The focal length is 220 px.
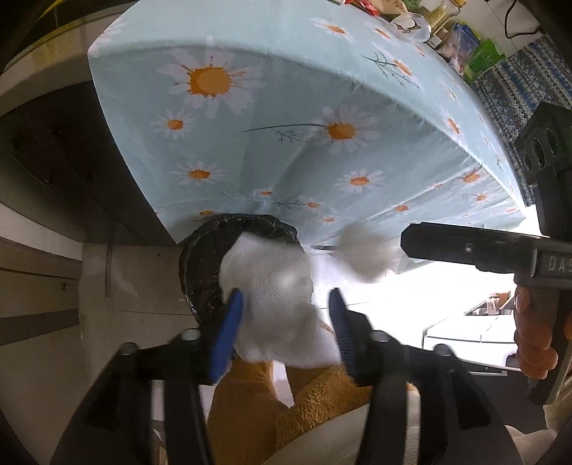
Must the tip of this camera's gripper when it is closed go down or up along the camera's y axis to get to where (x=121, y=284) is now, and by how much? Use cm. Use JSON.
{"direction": "down", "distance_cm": 14.8}

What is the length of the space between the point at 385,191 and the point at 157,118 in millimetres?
269

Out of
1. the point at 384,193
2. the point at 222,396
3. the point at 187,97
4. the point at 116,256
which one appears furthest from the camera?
the point at 116,256

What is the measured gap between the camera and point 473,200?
269 mm

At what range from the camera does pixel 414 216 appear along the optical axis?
36.1 centimetres

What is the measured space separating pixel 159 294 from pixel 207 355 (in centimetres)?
85.0

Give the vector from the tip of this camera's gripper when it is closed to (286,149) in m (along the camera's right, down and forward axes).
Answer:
(0.000, -0.114, 0.055)

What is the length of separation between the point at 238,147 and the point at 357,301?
1062mm

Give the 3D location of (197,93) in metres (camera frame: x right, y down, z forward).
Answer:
(-0.057, -0.092, 0.109)

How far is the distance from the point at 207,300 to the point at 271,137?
14.05 inches

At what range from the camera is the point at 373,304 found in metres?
1.101

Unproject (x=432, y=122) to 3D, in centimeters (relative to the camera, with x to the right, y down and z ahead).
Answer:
(11.6, -9.3, 13.0)

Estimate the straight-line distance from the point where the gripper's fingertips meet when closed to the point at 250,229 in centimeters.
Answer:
31.3

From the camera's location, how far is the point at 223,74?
0.320ft

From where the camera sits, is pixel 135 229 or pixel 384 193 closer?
pixel 384 193

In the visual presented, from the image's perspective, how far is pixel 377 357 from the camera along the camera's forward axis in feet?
0.216

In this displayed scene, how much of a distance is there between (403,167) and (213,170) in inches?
7.96

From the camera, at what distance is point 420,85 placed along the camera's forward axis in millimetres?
143

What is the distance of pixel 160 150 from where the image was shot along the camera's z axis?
0.162 metres

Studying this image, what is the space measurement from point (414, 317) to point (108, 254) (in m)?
1.695

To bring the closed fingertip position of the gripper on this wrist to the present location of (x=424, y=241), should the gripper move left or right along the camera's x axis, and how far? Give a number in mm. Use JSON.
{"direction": "right", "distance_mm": 70}

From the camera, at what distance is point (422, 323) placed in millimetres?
1208

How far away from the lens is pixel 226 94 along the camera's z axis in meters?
0.115

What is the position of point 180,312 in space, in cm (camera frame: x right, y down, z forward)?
(-42.4, 28.9, 76.8)

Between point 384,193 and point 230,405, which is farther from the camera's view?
point 230,405

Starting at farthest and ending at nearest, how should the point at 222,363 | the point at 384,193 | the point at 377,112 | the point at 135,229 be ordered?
the point at 135,229 → the point at 384,193 → the point at 377,112 → the point at 222,363

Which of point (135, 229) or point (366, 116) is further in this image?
point (135, 229)
